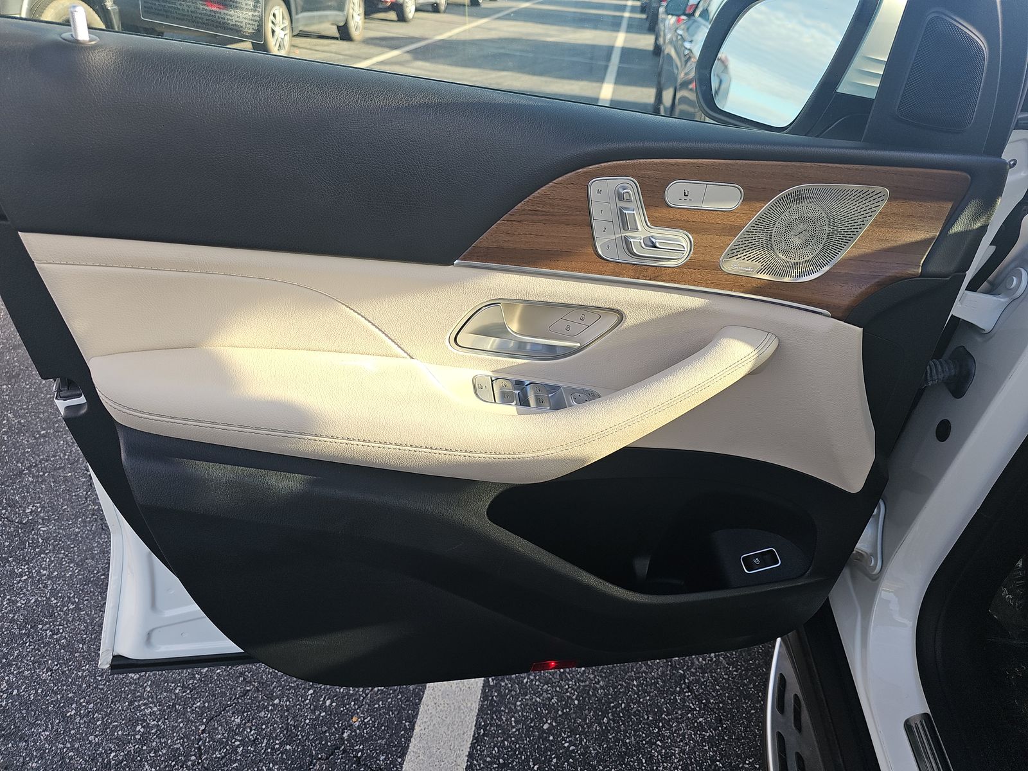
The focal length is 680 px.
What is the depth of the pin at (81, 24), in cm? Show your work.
Edge pixels: (82, 3), (82, 44)
True size ≈ 3.0 cm
Size in pixels = 44 - 3 = 41 px
Depth = focal length · true size / size in pixels = 680 · 3.0 / 41 = 49.8 cm
